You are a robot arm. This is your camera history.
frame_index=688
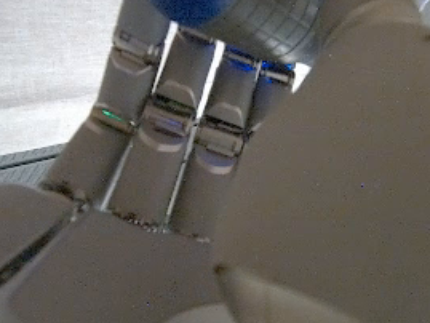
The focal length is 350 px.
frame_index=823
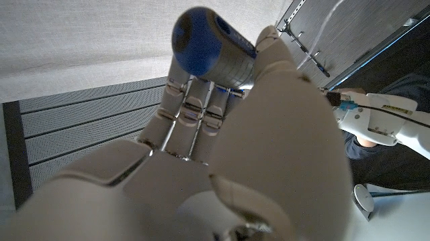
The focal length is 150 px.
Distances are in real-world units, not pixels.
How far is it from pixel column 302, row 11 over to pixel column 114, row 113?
2230 mm

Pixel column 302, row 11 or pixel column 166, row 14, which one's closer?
Pixel column 166, row 14

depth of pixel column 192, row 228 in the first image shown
109 mm

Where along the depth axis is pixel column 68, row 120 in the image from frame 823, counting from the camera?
1216 mm

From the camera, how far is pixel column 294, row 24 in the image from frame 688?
93 mm

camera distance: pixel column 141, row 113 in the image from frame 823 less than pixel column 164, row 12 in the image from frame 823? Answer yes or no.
No

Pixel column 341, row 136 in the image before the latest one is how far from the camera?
58 mm

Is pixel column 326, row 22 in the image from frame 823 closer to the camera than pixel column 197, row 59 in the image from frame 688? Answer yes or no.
No

